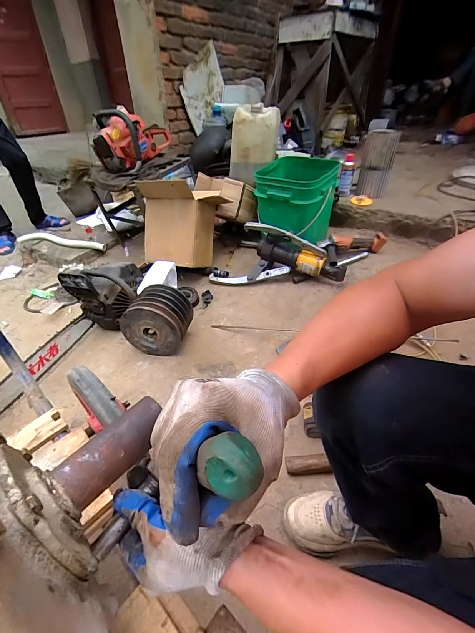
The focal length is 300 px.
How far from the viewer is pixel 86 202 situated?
1614 millimetres

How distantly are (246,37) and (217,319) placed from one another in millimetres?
905

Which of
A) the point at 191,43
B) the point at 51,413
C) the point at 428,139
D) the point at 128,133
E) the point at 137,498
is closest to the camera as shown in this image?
the point at 137,498

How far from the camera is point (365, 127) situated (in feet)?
4.978

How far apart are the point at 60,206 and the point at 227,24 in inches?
52.47

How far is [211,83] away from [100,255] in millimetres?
916

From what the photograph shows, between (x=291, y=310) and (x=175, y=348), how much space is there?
466 mm

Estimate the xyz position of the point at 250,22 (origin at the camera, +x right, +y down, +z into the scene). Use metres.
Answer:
(0.035, -0.789, 0.807)

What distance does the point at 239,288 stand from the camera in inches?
50.94

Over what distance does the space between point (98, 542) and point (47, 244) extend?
5.144ft

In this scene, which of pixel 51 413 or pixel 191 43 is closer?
pixel 51 413

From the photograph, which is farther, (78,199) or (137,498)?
(78,199)

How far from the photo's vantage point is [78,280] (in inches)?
38.50

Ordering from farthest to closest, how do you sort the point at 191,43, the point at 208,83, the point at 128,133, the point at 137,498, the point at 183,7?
the point at 208,83 → the point at 128,133 → the point at 191,43 → the point at 183,7 → the point at 137,498

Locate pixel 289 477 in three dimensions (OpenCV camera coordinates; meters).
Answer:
(0.125, 0.389, 0.724)

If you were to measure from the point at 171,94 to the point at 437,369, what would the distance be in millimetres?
1407

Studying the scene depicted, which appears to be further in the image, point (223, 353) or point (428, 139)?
point (428, 139)

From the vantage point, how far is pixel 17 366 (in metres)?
0.685

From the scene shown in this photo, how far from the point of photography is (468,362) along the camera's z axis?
82.4 centimetres

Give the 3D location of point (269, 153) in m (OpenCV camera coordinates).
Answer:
(0.141, -0.714, 1.317)

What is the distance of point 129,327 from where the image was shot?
999mm

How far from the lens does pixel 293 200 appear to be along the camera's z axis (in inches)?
45.54

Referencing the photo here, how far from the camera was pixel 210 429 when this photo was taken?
0.184 metres
